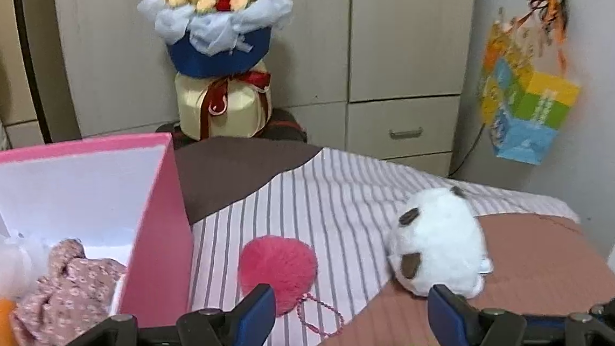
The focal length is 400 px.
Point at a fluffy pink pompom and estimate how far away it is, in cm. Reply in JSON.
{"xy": [284, 263], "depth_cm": 27.6}
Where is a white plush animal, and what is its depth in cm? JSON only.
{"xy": [434, 243], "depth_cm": 27.3}
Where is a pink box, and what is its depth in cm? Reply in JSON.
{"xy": [107, 193], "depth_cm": 29.2}
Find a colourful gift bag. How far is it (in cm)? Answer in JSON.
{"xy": [526, 103], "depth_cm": 66.2}
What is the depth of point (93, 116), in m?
0.835
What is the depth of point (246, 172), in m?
0.450
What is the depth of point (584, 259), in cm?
35.3
